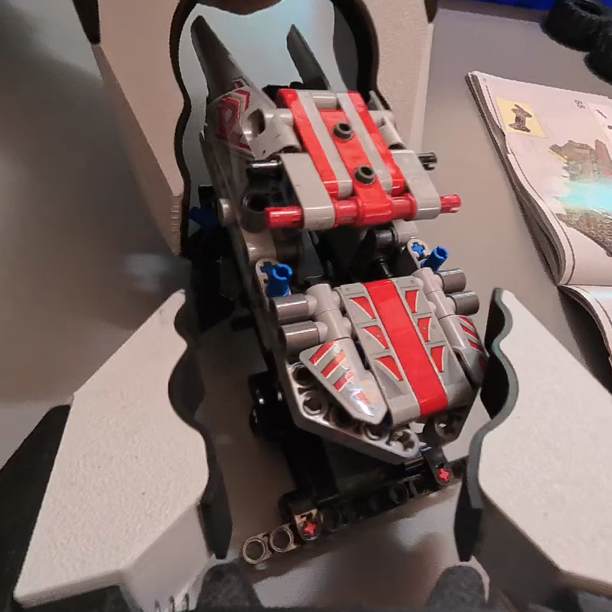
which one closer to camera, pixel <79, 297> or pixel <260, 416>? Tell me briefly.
Looks like pixel <260, 416>.
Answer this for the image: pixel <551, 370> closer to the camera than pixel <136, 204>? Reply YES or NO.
YES
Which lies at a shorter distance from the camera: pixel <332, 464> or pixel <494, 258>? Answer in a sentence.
Pixel <332, 464> sits closer.
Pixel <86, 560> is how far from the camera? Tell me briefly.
Looks like 6.2 centimetres.
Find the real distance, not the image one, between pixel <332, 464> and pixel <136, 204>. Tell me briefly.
approx 15.7 centimetres
